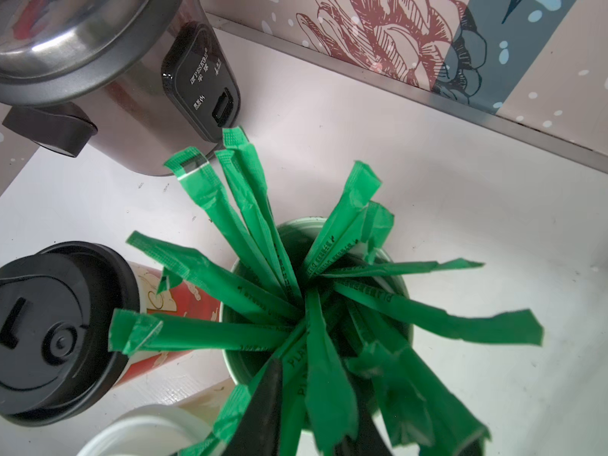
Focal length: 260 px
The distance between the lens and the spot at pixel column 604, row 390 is 236 mm.
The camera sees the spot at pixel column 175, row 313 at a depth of 185 mm.
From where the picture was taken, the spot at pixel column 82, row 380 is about 126 mm away.
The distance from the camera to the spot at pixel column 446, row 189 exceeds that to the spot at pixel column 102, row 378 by 173 mm.
